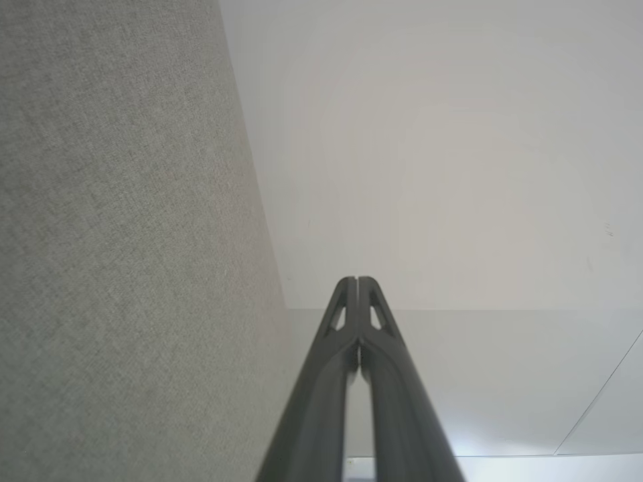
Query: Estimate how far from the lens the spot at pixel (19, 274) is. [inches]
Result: Roughly 5.3 in from the viewpoint.
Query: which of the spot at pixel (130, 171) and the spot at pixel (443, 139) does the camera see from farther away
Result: Looks like the spot at pixel (443, 139).
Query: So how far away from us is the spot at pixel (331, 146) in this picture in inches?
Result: 21.9 in, roughly.
